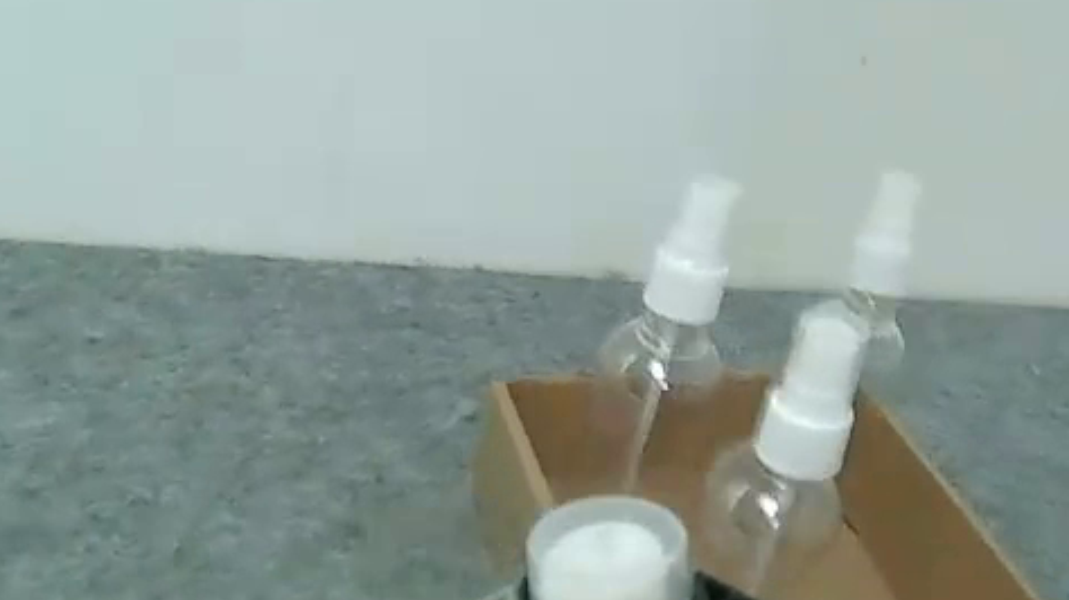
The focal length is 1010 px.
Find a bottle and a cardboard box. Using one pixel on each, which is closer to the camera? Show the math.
Bottle: at (661, 362), depth ≈ 30.7 cm
Cardboard box: at (912, 598), depth ≈ 37.8 cm
Depths: 30.7 < 37.8
Closer to the camera: bottle
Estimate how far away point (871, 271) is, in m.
0.34
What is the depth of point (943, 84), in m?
0.51
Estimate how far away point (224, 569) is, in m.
0.32
